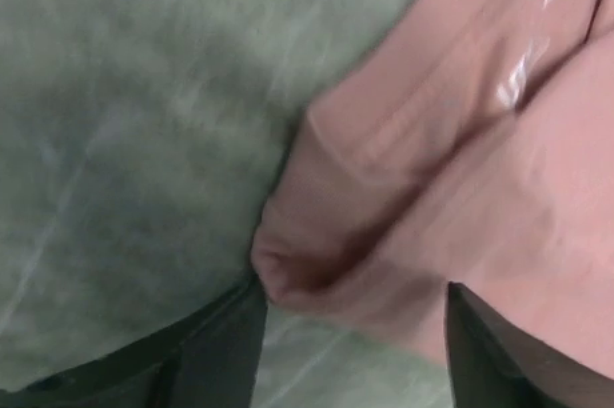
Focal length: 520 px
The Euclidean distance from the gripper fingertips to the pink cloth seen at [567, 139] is 10.1 cm.
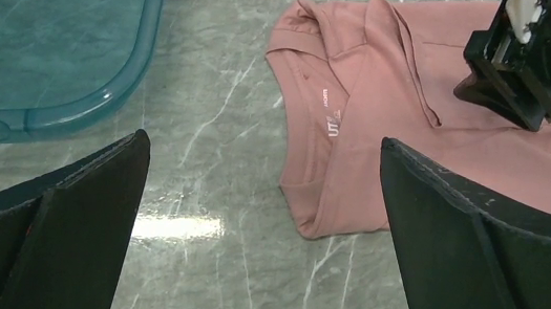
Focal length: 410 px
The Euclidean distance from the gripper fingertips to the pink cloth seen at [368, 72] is 29.3 cm.
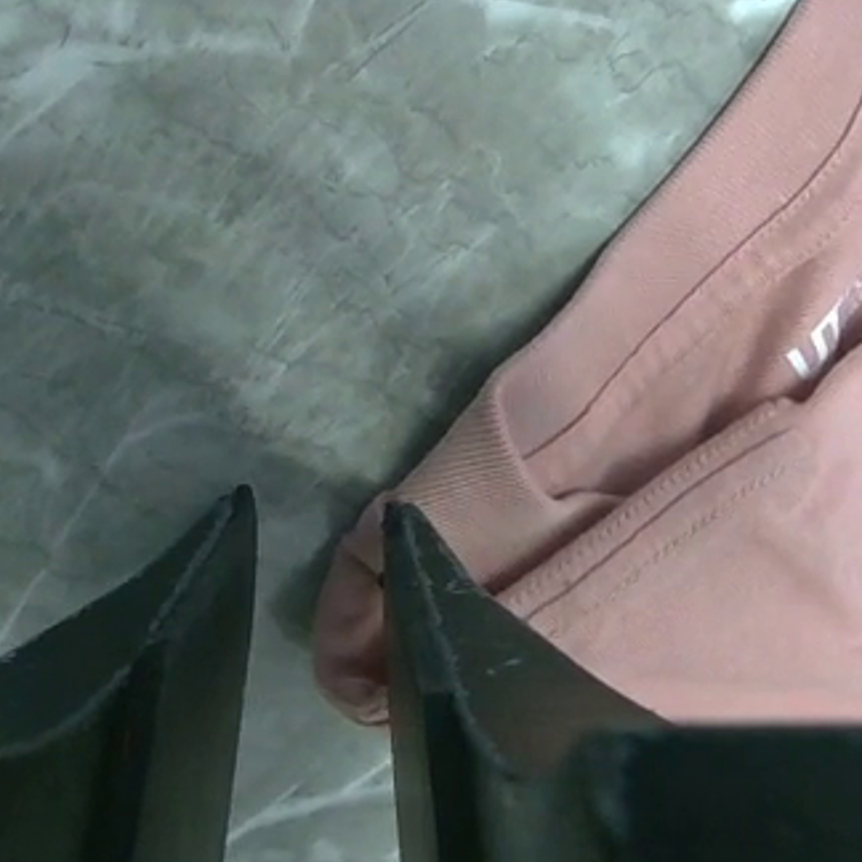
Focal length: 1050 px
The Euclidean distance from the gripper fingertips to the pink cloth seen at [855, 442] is 9.9 cm.
